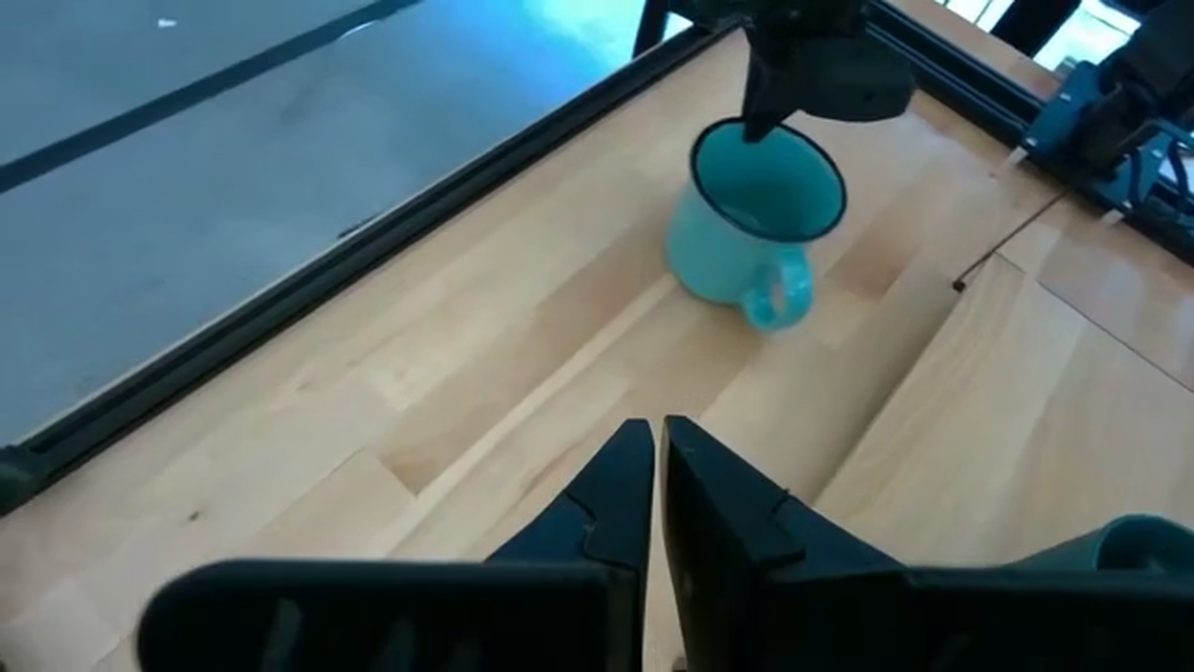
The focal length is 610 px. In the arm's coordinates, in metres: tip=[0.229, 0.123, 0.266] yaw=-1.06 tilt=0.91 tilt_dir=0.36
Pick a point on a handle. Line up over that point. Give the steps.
Handle: pixel (778, 297)
Going straight down, the gripper lands at: (536, 626)
Gap right in the picture ~ 0.144 m
Gap up in the picture ~ 0.192 m
Picture right, in the arm's axes = (cos(yaw), sin(yaw)) = (cos(-1.06), sin(-1.06)) = (0.489, -0.872)
Picture up, in the arm's axes = (-sin(yaw), cos(yaw)) = (0.872, 0.489)
Move = gap right * picture right + gap up * picture up = 0.144 * (0.489, -0.872) + 0.192 * (0.872, 0.489) = (0.238, -0.032) m
Target = tip + move = (0.229, 0.123) + (0.238, -0.032) = (0.467, 0.091) m
Length of the move = sqrt(0.238**2 + (-0.032)**2) = 0.240 m
Lined up to begin with (within 0.02 m)? 0.240 >= 0.02, so no
